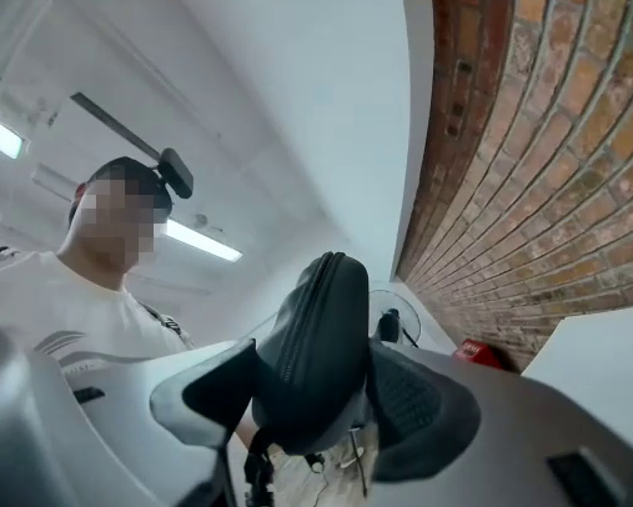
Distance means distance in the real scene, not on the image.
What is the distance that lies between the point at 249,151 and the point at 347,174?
4.619 feet

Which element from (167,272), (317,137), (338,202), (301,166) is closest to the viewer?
(317,137)

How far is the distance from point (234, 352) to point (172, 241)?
3.025m

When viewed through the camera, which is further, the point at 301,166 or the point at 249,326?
the point at 249,326

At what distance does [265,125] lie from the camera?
1702mm

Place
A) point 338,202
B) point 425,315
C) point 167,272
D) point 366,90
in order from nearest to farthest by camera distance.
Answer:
point 366,90, point 338,202, point 425,315, point 167,272

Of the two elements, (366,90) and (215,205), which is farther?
(215,205)

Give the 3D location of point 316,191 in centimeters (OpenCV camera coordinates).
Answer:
(0.2, -78.4, 231.7)

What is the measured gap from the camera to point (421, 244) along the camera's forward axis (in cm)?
116.5

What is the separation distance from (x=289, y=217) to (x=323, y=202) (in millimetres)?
807

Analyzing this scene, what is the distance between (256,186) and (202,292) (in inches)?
108.96

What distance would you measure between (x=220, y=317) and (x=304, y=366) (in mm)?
4056

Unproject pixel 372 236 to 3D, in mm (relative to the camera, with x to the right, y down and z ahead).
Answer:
(481, -143, 1574)

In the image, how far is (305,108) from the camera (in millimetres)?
771

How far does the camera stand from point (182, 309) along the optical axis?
3.706 m

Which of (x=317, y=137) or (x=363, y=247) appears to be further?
(x=363, y=247)

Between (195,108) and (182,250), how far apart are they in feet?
6.813

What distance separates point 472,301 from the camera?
3.189 ft

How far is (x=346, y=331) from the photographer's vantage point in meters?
0.099

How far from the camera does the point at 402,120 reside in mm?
389

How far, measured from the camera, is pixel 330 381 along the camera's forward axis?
0.087m

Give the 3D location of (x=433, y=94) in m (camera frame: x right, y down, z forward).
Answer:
(0.321, -0.427, 0.369)

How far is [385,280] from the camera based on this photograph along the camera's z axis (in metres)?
2.577
